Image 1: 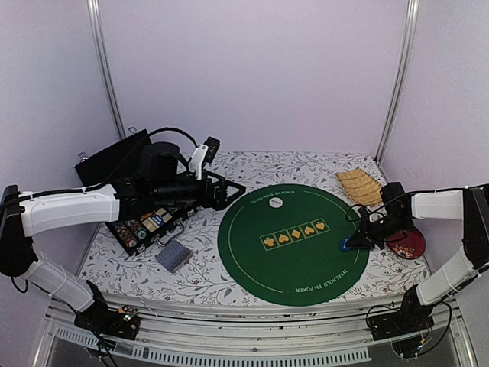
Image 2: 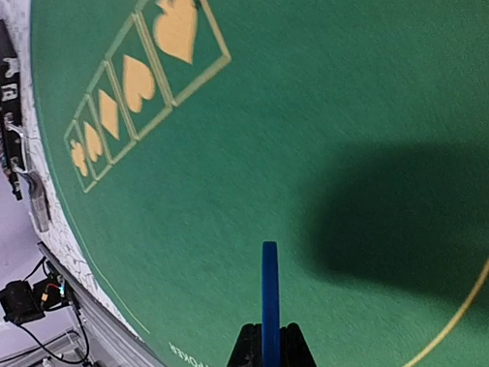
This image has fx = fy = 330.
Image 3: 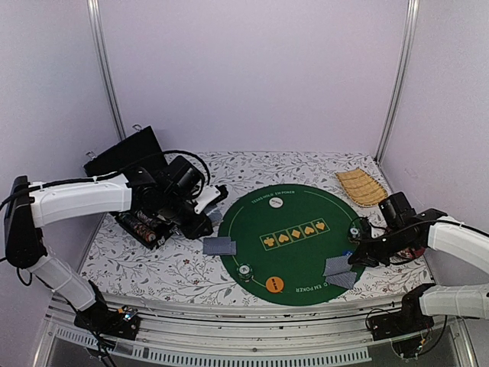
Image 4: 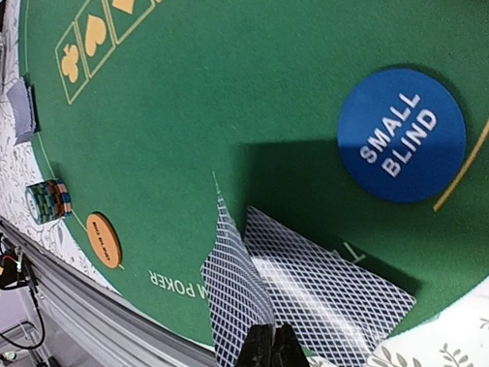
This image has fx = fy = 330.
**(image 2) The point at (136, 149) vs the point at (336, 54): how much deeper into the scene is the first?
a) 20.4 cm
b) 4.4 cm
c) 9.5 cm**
c) 9.5 cm

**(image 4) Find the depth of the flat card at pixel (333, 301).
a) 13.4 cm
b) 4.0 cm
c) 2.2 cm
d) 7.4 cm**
a) 13.4 cm

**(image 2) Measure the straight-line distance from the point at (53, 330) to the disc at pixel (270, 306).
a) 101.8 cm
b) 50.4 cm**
a) 101.8 cm

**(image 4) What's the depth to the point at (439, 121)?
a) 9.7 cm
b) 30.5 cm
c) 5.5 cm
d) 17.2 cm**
a) 9.7 cm

